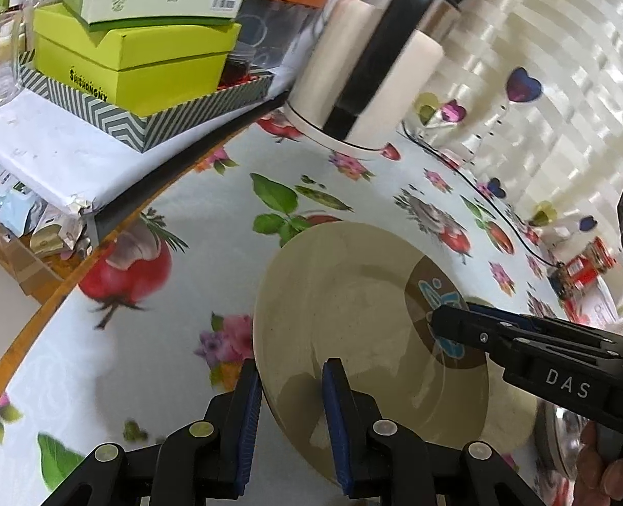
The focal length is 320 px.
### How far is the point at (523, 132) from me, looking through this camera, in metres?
Roughly 0.419 metres.

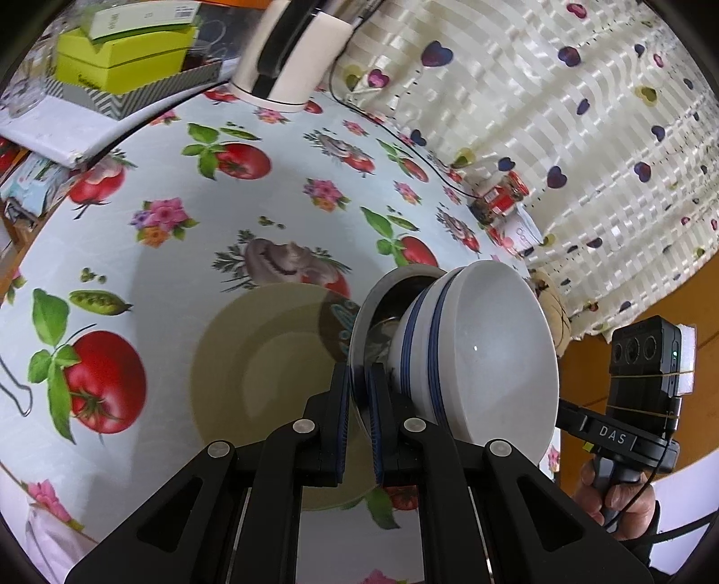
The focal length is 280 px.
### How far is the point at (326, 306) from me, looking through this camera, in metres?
Roughly 0.194 metres.

